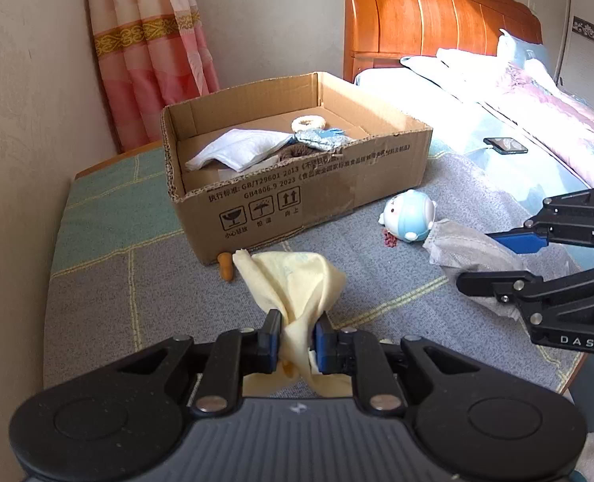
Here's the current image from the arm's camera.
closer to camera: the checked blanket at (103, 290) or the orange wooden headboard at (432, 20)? The checked blanket.
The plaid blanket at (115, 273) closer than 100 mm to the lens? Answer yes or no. No.
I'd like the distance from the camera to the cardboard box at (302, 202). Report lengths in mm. 248 mm.
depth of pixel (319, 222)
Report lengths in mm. 275 mm.
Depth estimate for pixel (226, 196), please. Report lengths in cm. 20.8 cm.
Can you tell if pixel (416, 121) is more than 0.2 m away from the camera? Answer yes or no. Yes.
